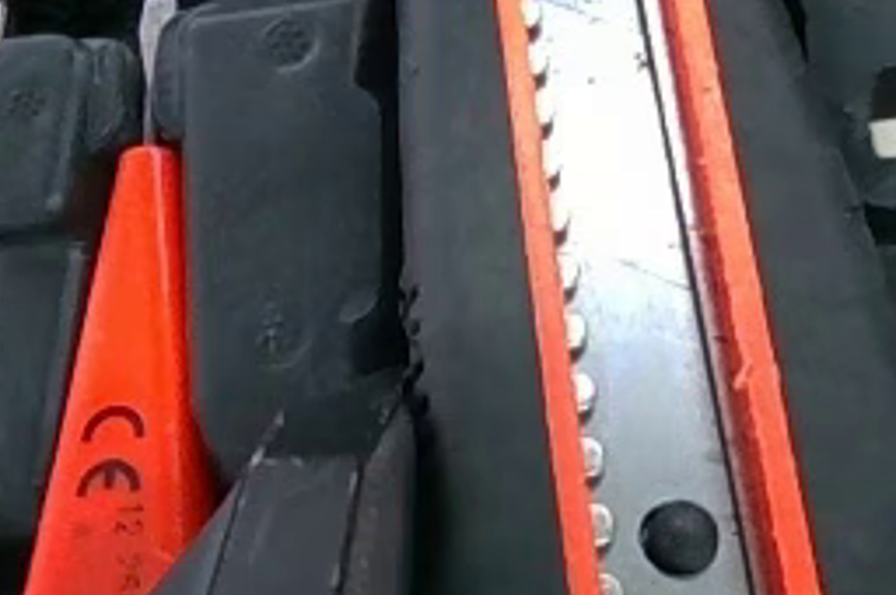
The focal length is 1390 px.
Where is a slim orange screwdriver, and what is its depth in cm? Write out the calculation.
Position in the image: (131, 477)
Endpoints: (63, 422), (203, 452)
Size in pixels = √((203 - 63)² + (452 - 422)²) = 143 px
Actual size ≈ 1.2 cm
Distance = focal length · actual size / size in pixels = 1390 · 1.2 / 143 = 11.7 cm
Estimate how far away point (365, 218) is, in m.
0.122
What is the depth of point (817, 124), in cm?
9.9
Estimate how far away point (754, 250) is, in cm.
9.4
